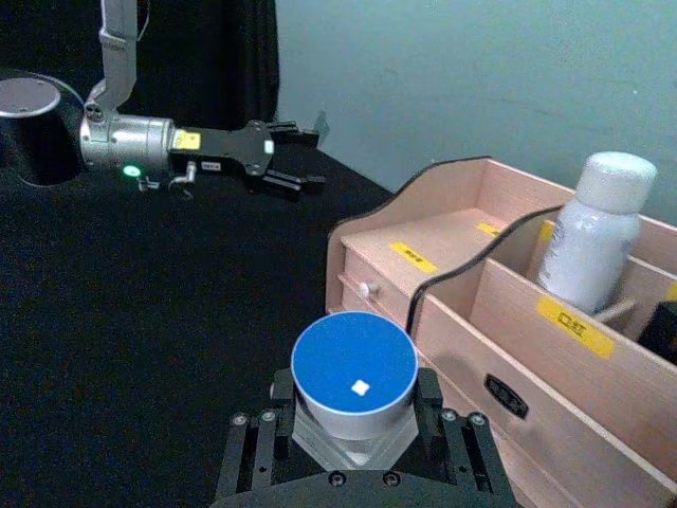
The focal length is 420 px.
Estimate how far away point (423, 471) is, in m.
0.27
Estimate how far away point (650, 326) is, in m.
0.24
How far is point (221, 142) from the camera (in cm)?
41.3
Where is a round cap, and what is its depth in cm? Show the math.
Location: (617, 179)
Edges: (605, 210), (625, 153)
Size in the image = √((625 - 605)² + (210 - 153)²) = 60 px
Physical size ≈ 3.5 cm
Depth = focal length · physical size / size in the image = 420 · 3.5 / 60 = 24.5 cm
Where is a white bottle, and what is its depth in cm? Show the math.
Location: (598, 222)
Edges: (565, 301), (629, 154)
Size in the image = √((629 - 565)² + (301 - 154)²) = 160 px
Physical size ≈ 9.4 cm
Depth = focal length · physical size / size in the image = 420 · 9.4 / 160 = 24.7 cm
